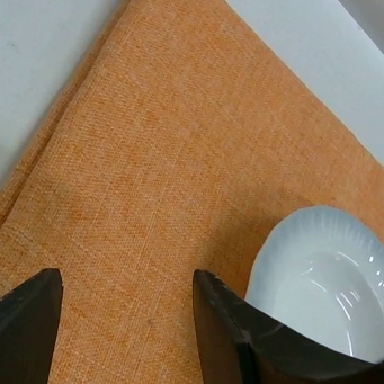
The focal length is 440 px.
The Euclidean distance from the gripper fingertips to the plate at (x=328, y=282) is 0.201 m.
